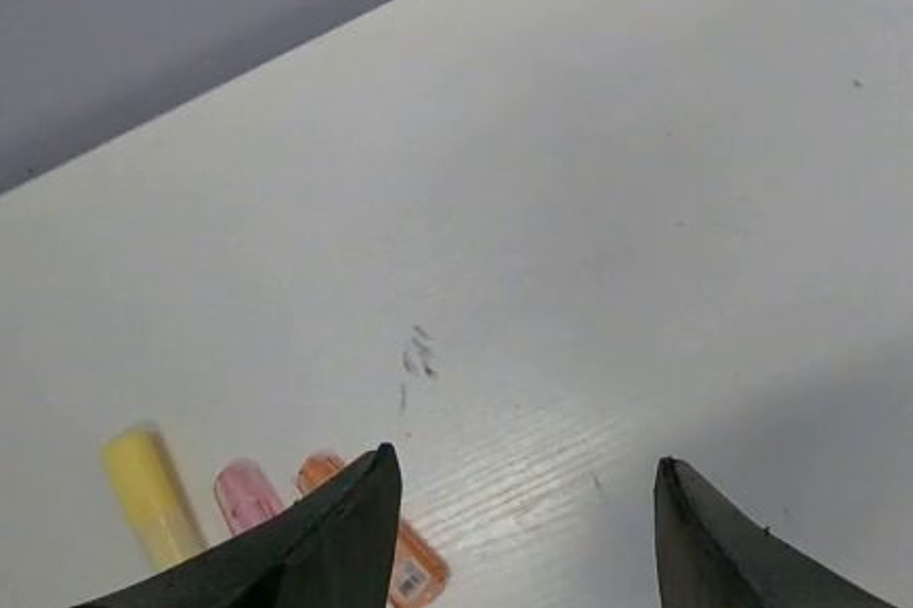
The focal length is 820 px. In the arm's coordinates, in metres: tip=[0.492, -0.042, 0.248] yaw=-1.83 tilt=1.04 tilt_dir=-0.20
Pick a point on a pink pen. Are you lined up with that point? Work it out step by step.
Pink pen: at (242, 491)
Spot straight below the gripper: (596, 495)
Gap right in the image ≈ -0.168 m
Gap up in the image ≈ -0.001 m
Image right, in the arm's axes = (cos(yaw), sin(yaw)) = (cos(-1.83), sin(-1.83)) = (-0.256, -0.967)
Image up, in the arm's axes = (-sin(yaw), cos(yaw)) = (0.967, -0.256)
Move = gap right * image right + gap up * image up = -0.168 * (-0.256, -0.967) + (-0.001) * (0.967, -0.256) = (0.042, 0.163) m
Goal = tip + move = (0.492, -0.042) + (0.042, 0.163) = (0.534, 0.121) m
Distance to move = sqrt(0.042^2 + 0.163^2) = 0.168 m
Lined up (within 0.02 m)? 0.168 >= 0.02, so no
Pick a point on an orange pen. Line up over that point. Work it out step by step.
Orange pen: at (420, 575)
Spot straight below the gripper: (596, 495)
Gap right in the image ≈ -0.081 m
Gap up in the image ≈ -0.038 m
Image right, in the arm's axes = (cos(yaw), sin(yaw)) = (cos(-1.83), sin(-1.83)) = (-0.256, -0.967)
Image up, in the arm's axes = (-sin(yaw), cos(yaw)) = (0.967, -0.256)
Move = gap right * image right + gap up * image up = -0.081 * (-0.256, -0.967) + (-0.038) * (0.967, -0.256) = (-0.016, 0.088) m
Goal = tip + move = (0.492, -0.042) + (-0.016, 0.088) = (0.476, 0.046) m
Distance to move = sqrt((-0.016)^2 + 0.088^2) = 0.089 m
Lined up before the move (within 0.02 m)? 0.089 >= 0.02, so no
